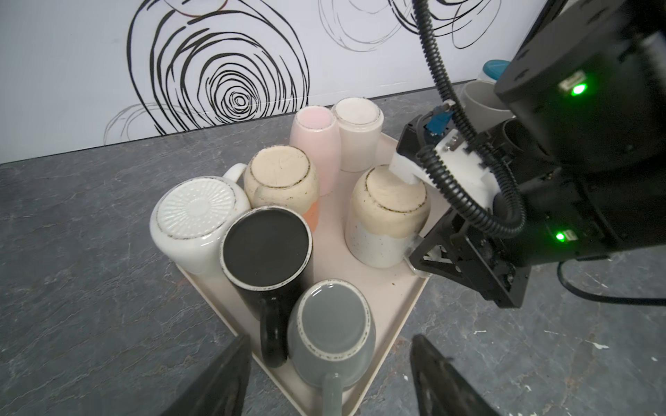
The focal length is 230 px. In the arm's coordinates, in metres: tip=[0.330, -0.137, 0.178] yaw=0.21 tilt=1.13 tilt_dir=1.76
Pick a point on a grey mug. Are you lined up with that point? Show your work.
Grey mug: at (331, 335)
Going straight down, the gripper lands at: (321, 369)
Error right in the image ≈ 0.007 m
Error up in the image ≈ 0.018 m
Image right, in the arm's axes = (cos(yaw), sin(yaw)) = (cos(0.21), sin(0.21)) = (0.978, 0.208)
Image up, in the arm's axes = (-sin(yaw), cos(yaw)) = (-0.208, 0.978)
Move = error right × image right + error up × image up = 0.007 × (0.978, 0.208) + 0.018 × (-0.208, 0.978) = (0.003, 0.019) m
Goal = tip + move = (0.330, -0.137) + (0.003, 0.019) = (0.333, -0.118) m
Length of the move = √(0.003² + 0.019²) = 0.019 m
Lined up (within 0.02 m)? 0.019 < 0.02, so yes
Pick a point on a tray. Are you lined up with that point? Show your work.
Tray: at (392, 286)
Going straight down, the gripper lands at: (321, 369)
Error right in the image ≈ 0.089 m
Error up in the image ≈ 0.090 m
Image right, in the arm's axes = (cos(yaw), sin(yaw)) = (cos(0.21), sin(0.21)) = (0.978, 0.208)
Image up, in the arm's axes = (-sin(yaw), cos(yaw)) = (-0.208, 0.978)
Move = error right × image right + error up × image up = 0.089 × (0.978, 0.208) + 0.090 × (-0.208, 0.978) = (0.068, 0.107) m
Goal = tip + move = (0.330, -0.137) + (0.068, 0.107) = (0.398, -0.030) m
Length of the move = √(0.068² + 0.107²) = 0.127 m
Lined up (within 0.02 m)? 0.127 ≥ 0.02, so no
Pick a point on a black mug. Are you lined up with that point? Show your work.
Black mug: at (267, 240)
Going straight down, the gripper lands at: (321, 369)
Error right in the image ≈ -0.050 m
Error up in the image ≈ 0.091 m
Image right, in the arm's axes = (cos(yaw), sin(yaw)) = (cos(0.21), sin(0.21)) = (0.978, 0.208)
Image up, in the arm's axes = (-sin(yaw), cos(yaw)) = (-0.208, 0.978)
Move = error right × image right + error up × image up = -0.050 × (0.978, 0.208) + 0.091 × (-0.208, 0.978) = (-0.068, 0.079) m
Goal = tip + move = (0.330, -0.137) + (-0.068, 0.079) = (0.262, -0.058) m
Length of the move = √((-0.068)² + 0.079²) = 0.104 m
Lined up (within 0.02 m)? 0.104 ≥ 0.02, so no
